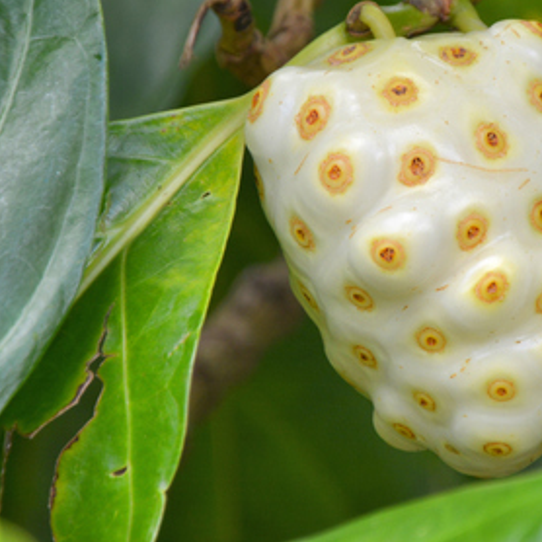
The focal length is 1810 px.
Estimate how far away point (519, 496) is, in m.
0.242
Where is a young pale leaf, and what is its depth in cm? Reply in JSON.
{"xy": [137, 338], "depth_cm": 30.6}
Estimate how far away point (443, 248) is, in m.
0.295
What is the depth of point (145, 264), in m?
0.312
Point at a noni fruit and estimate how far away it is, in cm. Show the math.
Location: (453, 236)
Edge pixels: (379, 41), (539, 455)
Apparent size = sqrt((539 - 379)^2 + (455 - 41)^2) = 444 px
Physical size ≈ 7.4 cm
Depth = focal length * physical size / apparent size = 1810 * 7.4 / 444 = 30.2 cm
